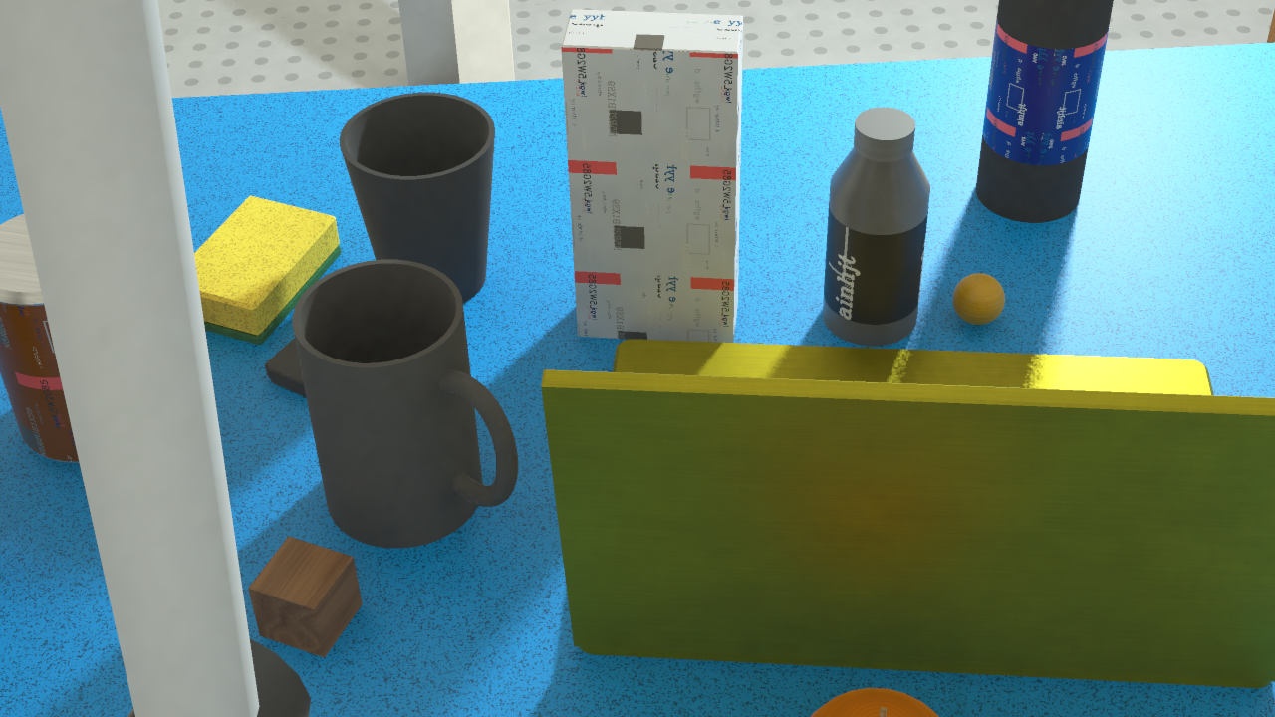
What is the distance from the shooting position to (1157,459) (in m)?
0.658

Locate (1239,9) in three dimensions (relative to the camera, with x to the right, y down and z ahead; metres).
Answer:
(0.927, -0.538, 2.786)

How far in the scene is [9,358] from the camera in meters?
0.861

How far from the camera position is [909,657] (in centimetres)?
78.3

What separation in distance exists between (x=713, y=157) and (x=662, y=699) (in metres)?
0.266

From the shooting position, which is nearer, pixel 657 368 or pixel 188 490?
pixel 188 490

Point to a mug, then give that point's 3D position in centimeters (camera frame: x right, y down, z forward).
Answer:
(397, 408), at (-10.6, 2.2, 79.9)

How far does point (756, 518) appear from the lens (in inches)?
27.88

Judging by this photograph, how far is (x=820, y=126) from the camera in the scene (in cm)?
111.6

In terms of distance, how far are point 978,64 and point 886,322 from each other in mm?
291

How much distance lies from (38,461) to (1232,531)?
0.570m

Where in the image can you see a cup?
(430, 203)

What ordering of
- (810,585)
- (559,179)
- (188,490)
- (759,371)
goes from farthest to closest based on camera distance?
(559,179) > (759,371) > (810,585) > (188,490)

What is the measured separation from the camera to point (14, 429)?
925mm

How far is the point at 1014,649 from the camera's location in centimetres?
77.1

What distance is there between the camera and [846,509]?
2.292 ft

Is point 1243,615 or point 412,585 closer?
point 1243,615

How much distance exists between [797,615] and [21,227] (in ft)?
1.366

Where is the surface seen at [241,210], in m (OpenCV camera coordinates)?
(-0.223, -0.083, 1.017)
